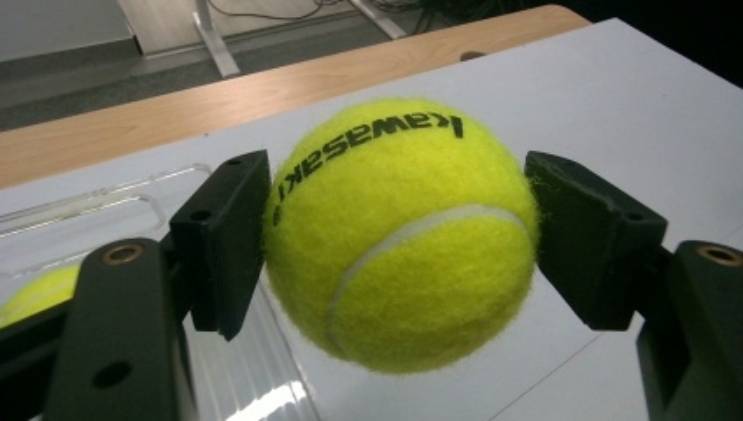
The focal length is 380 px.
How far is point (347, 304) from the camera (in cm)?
8.3
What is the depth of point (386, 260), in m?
0.08
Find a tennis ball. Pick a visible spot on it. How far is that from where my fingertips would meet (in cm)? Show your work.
Where the fingertips would meet: pixel (388, 194), depth: about 10.8 cm
Tennis ball: pixel (400, 218), depth: about 7.7 cm
Forward = object depth - fingertip depth = 7.7 - 10.8 = -3.1 cm
Right of the fingertips: about 0.1 cm
Down from the fingertips: about 0.6 cm
Total distance = sqrt(forward^2 + right^2 + down^2) = sqrt((-3.1)^2 + 0.1^2 + 0.6^2) = 3.2 cm
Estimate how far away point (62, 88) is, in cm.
136.6
